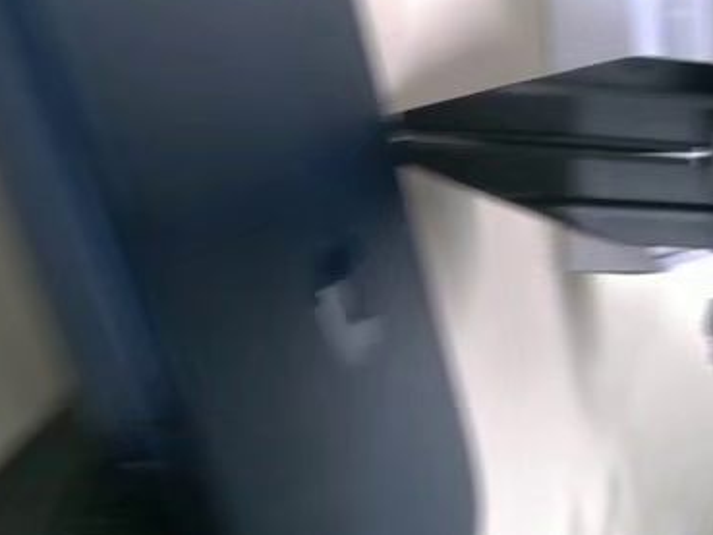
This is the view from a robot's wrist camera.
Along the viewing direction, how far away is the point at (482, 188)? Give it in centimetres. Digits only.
12.4

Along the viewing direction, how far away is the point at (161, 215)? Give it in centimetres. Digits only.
6.7

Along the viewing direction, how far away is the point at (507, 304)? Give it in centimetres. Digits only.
15.6

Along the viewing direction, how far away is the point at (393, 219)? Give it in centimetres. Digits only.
11.8

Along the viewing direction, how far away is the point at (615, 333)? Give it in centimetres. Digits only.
19.6

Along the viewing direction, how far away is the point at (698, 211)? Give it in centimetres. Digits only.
12.9

